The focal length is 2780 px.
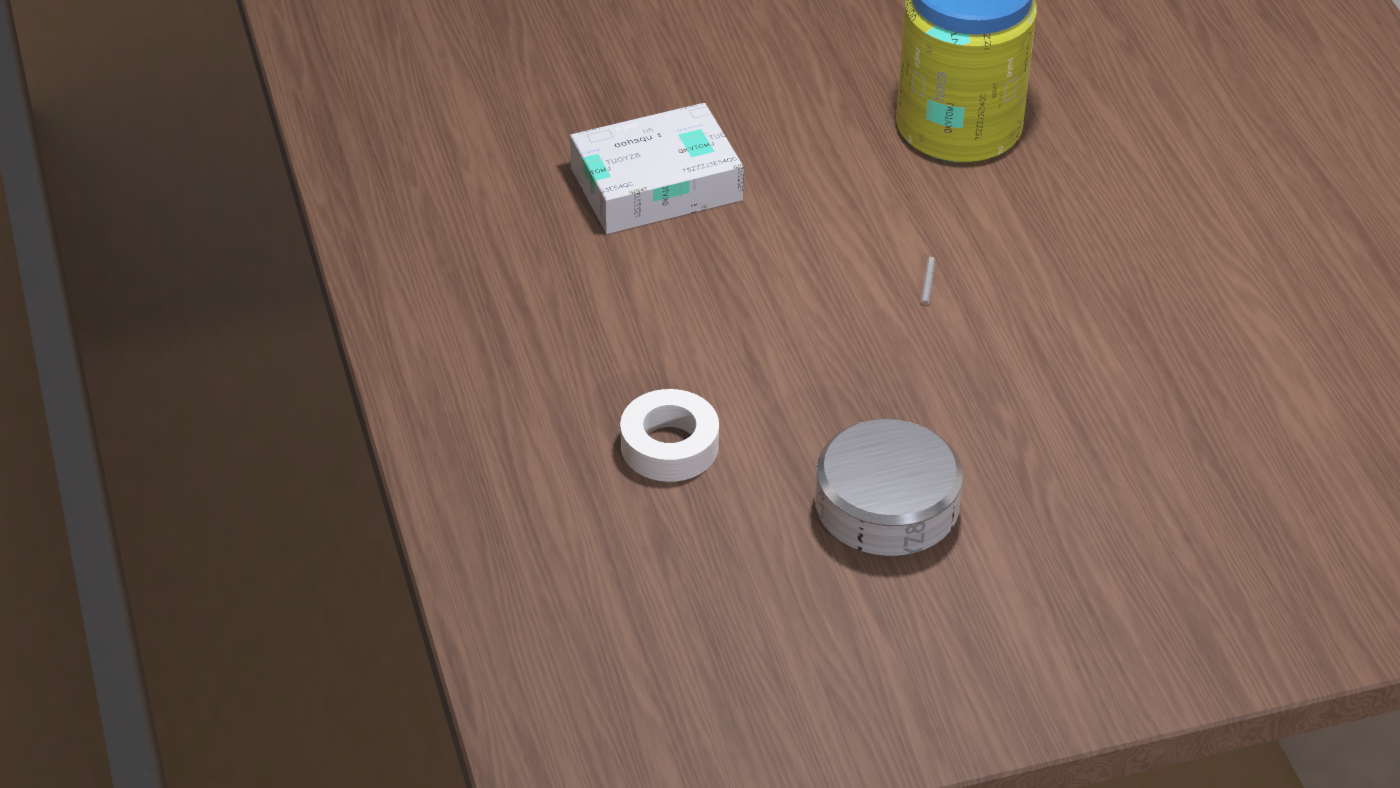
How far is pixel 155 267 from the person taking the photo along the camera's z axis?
309.7 centimetres

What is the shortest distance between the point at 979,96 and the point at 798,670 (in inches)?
17.90

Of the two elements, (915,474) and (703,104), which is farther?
(703,104)

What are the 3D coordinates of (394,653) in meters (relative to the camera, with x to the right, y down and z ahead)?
(-0.297, 0.253, 2.709)

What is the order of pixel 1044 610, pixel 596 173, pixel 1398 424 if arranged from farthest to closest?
pixel 596 173 → pixel 1398 424 → pixel 1044 610

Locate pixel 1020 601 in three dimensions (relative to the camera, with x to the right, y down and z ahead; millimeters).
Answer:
(183, 119, 1593)

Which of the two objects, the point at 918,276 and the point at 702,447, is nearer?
the point at 702,447

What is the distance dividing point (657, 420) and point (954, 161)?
12.39 inches

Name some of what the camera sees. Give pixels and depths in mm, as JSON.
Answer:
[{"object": "can", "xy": [888, 487], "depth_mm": 1607}]

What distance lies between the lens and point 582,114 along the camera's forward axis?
6.224 ft

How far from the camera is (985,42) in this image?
1788 millimetres

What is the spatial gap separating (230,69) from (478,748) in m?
1.972

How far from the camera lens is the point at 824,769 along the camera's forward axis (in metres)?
1.507

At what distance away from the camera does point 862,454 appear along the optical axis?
1625mm

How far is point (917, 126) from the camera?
1.853 m

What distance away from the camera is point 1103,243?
1.809 meters

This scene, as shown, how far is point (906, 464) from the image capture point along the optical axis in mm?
1620

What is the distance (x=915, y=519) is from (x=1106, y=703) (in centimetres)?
15.2
